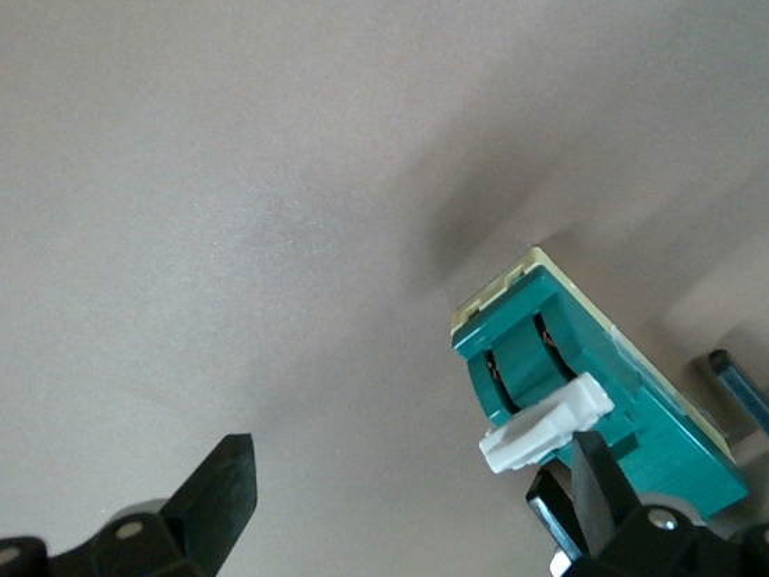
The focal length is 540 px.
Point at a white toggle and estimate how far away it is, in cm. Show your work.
Pixel: (539, 429)
Edge pixels: (488, 461), (603, 391)
Apparent size = √((603 − 488)² + (461 − 391)²) = 135 px
Actual size ≈ 4.3 cm
Distance from the camera = focal length × actual size / apparent size = 540 × 4.3 / 135 = 17.2 cm
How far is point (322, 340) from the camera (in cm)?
22.4
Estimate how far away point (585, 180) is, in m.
0.19
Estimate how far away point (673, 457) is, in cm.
19.2
